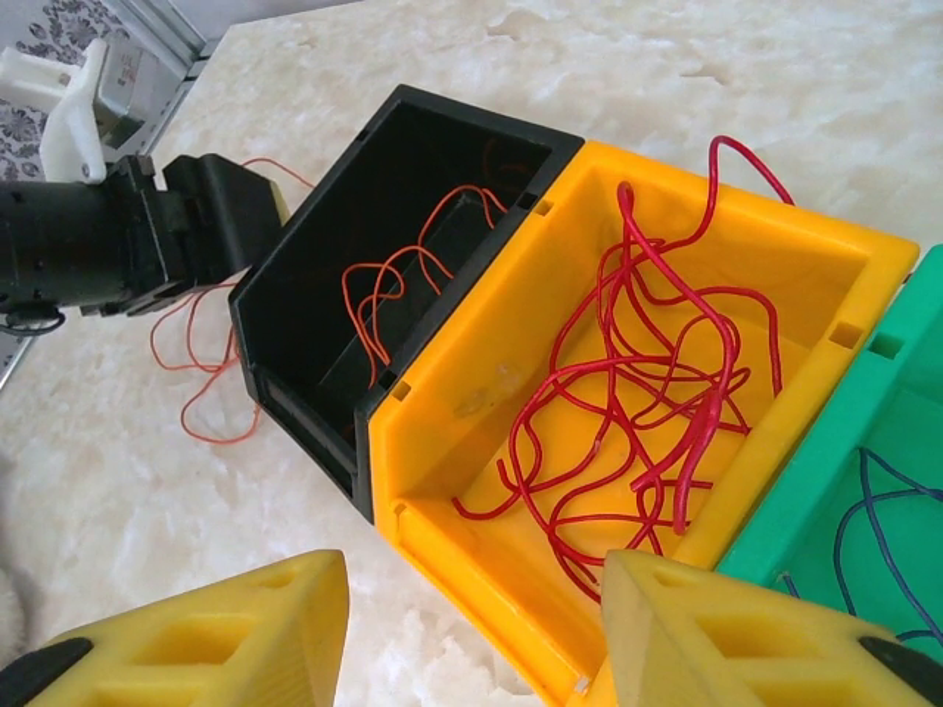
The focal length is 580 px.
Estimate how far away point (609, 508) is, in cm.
24.2
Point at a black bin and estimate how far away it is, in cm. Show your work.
Position in the image: (428, 143)
Edges: (288, 432), (469, 107)
Span in pixels = √((469 − 288)² + (432 − 107)²) = 372 px
Physical span ≈ 18.0 cm
Distance = focal length × physical span / span in pixels = 580 × 18.0 / 372 = 28.1 cm
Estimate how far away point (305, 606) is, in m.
0.072
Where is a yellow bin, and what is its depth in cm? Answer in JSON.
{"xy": [830, 273], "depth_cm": 18.6}
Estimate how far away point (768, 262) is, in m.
0.202
